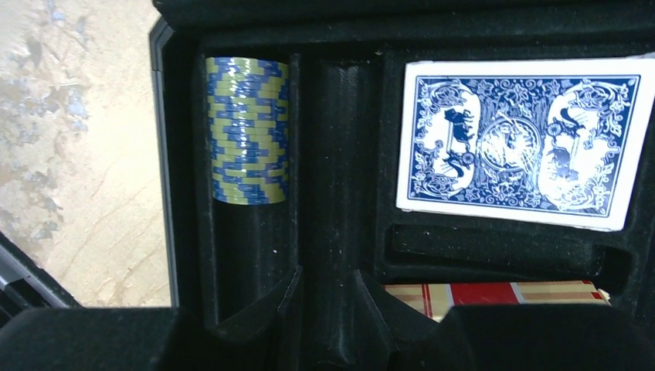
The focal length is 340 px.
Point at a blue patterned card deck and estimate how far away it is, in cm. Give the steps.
Location: (524, 131)
Edge pixels: (520, 220), (531, 61)
Apparent span = sqrt((531 - 520)^2 + (220 - 61)^2) = 159 px
Physical span ≈ 6.4 cm
Distance from the camera = focal length * physical span / apparent span = 340 * 6.4 / 159 = 13.7 cm
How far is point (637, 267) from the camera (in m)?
0.135
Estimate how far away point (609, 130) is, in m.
0.126
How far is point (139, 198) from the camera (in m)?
0.238
